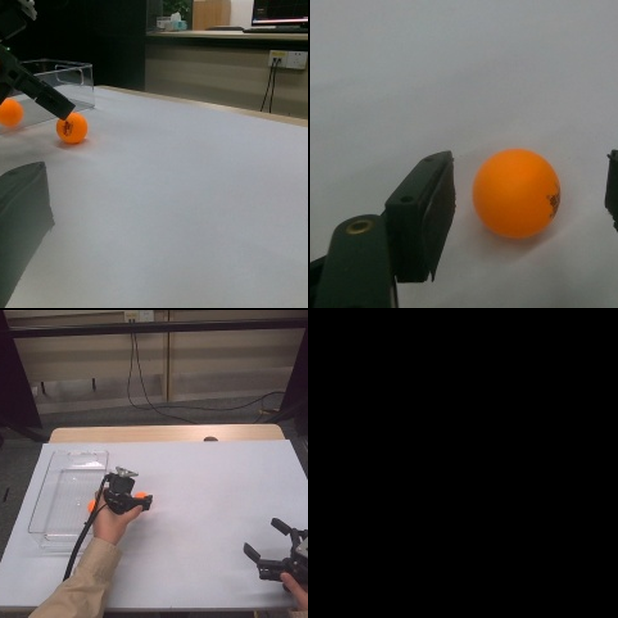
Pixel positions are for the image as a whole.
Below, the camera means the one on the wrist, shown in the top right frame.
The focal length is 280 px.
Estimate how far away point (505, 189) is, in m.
0.114
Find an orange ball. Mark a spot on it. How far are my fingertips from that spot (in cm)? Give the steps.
Where the fingertips would meet: at (527, 172), depth ≈ 11.4 cm
Orange ball: at (517, 193), depth ≈ 11.3 cm
Forward = object depth − fingertip depth = 11.3 − 11.4 = -0.1 cm
Right of the fingertips ≈ -0.4 cm
Down from the fingertips ≈ 0.8 cm
Distance = √(forward² + right² + down²) = √((-0.1)² + (-0.4)² + 0.8²) = 0.9 cm
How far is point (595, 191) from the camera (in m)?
0.155
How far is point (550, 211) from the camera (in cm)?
11.7
